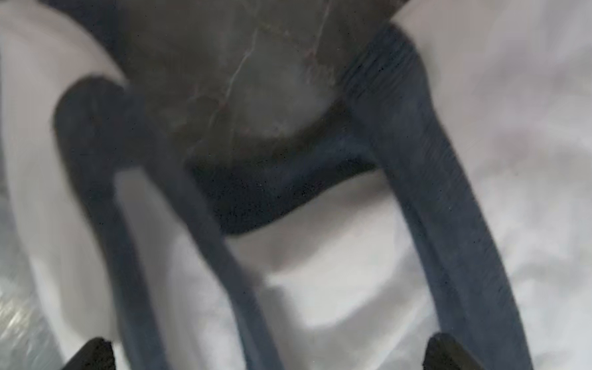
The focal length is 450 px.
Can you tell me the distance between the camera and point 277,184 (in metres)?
0.126

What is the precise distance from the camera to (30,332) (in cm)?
12.5

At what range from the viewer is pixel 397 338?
144 mm

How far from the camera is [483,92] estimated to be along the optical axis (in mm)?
123

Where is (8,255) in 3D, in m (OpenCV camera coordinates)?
(-0.076, 0.017, 0.116)

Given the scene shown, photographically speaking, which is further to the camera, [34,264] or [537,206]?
[537,206]

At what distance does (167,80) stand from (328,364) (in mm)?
91

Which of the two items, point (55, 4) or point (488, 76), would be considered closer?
point (55, 4)

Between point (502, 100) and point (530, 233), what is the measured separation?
0.127 feet

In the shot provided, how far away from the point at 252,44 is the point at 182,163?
0.035m

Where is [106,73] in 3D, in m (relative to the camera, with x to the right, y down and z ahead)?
(-0.046, -0.026, 0.103)

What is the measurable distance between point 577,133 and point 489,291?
0.165 feet

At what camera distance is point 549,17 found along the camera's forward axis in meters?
0.122

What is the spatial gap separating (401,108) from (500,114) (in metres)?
0.029

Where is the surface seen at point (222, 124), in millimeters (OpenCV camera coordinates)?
(-20, -16, 118)

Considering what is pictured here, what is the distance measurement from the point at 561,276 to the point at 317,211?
7.8 centimetres

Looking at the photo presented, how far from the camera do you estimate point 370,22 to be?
0.117 meters

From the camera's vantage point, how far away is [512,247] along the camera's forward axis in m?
0.137

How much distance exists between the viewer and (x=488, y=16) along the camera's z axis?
0.117m

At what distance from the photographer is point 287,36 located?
4.48 inches
